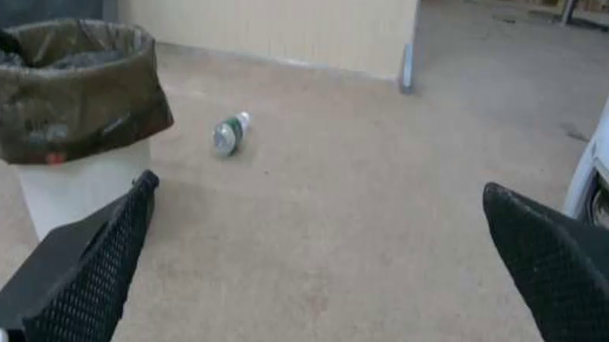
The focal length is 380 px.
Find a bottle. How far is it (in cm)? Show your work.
Location: (231, 135)
Opposite edges: (216, 125), (242, 139)
Size in the image = sqrt((242 - 216)^2 + (139 - 125)^2) = 30 px
Physical size: about 7.3 cm
Distance from the camera = focal length * physical size / size in the image = 380 * 7.3 / 30 = 92.5 cm
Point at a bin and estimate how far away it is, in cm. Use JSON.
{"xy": [69, 118], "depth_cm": 51.1}
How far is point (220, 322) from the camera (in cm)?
55.5
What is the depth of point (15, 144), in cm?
52.0
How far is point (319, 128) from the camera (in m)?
1.087
